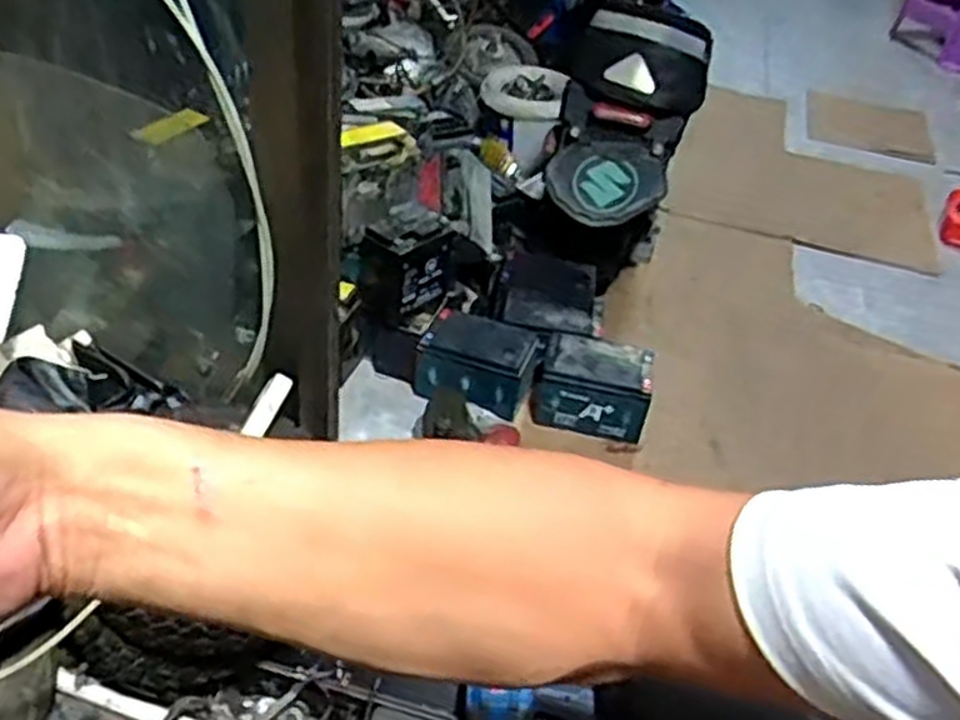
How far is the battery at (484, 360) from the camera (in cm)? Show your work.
Opposite edges: (418, 346), (530, 378)
Real span ≈ 16.6 cm
Span in pixels = √((530 - 418)² + (378 - 346)²) = 116 px
Focal length ≈ 880 px
Distance from the camera = focal length × real span / span in pixels = 880 × 16.6 / 116 = 125.9 cm
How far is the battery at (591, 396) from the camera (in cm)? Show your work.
Opposite edges: (533, 375), (650, 401)
Real span ≈ 17.0 cm
Span in pixels = √((650 - 533)² + (401 - 375)²) = 120 px
Distance from the camera = focal length × real span / span in pixels = 880 × 17.0 / 120 = 124.7 cm
